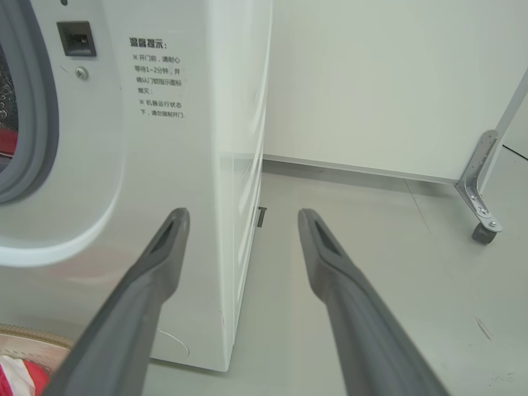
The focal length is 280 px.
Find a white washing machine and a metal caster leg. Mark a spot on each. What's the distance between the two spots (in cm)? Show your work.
White washing machine: at (148, 114), depth ~ 17.3 cm
Metal caster leg: at (488, 229), depth ~ 61.9 cm
Gap in the image plane ~ 65.7 cm
Depth gap = 61.9 - 17.3 = 44.6 cm
Straight-line distance = sqrt(gap in the image plane**2 + depth gap**2) = sqrt(65.7**2 + 44.6**2) = 79.4 cm
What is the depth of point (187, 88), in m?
0.16
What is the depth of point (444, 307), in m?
0.52
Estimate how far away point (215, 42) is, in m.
0.15
